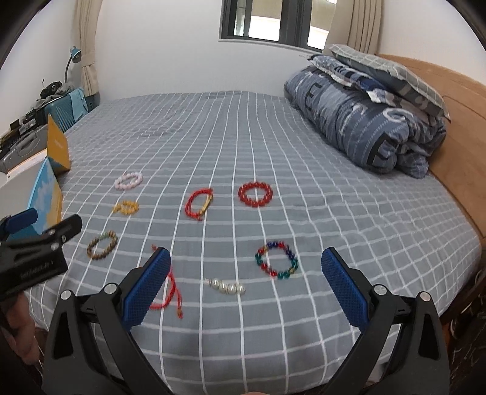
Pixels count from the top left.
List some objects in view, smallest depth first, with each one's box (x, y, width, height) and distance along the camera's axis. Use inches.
red string bracelet: [150, 245, 33, 74], 8.4 in
multicolored bead bracelet: [255, 241, 43, 38], 10.3 in
brown bead bracelet: [87, 230, 31, 30], 10.3 in
multicolored bead bracelet: [113, 200, 26, 15], 12.5 in
red string bracelet: [185, 188, 28, 33], 12.7 in
multicolored bead bracelet: [114, 172, 29, 19], 14.5 in
red bead bracelet: [238, 181, 35, 27], 15.3 in
folded blue quilt: [284, 55, 162, 123], 16.9 in

